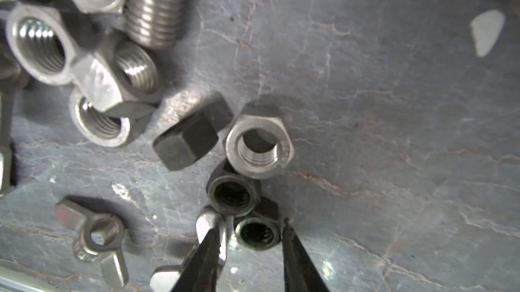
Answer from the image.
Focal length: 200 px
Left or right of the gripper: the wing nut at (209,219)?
Left.
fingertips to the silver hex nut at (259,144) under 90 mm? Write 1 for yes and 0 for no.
1
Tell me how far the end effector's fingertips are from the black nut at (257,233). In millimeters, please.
7 mm.
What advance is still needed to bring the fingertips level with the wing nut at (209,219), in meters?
0.006 m.
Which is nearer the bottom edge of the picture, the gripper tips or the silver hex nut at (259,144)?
The gripper tips.
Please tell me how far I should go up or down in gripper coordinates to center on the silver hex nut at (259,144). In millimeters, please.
Up: 45 mm.
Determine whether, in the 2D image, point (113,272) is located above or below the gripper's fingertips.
Below.
